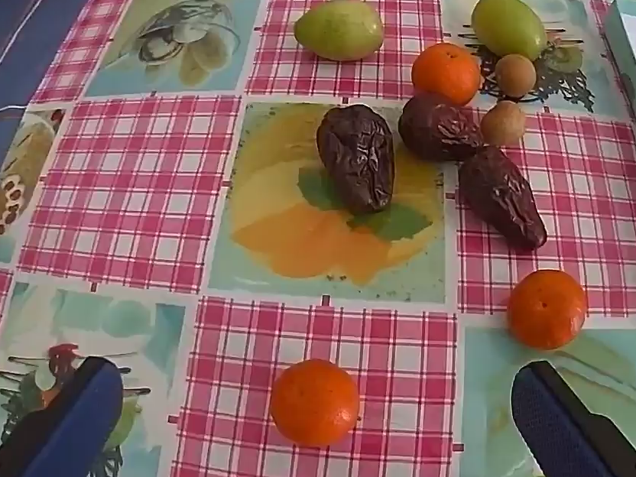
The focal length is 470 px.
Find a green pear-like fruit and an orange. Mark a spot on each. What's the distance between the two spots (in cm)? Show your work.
Green pear-like fruit: pixel (341, 28), depth ≈ 24.9 cm
Orange: pixel (315, 400), depth ≈ 16.7 cm
Difference in the image plane ≈ 17.7 cm
Depth difference = 24.9 - 16.7 = 8.2 cm
Straight-line distance = √(difference in the image plane² + depth difference²) = √(17.7² + 8.2²) = 19.5 cm
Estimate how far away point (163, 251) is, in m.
0.23
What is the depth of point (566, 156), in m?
0.24
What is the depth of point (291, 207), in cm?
23.6
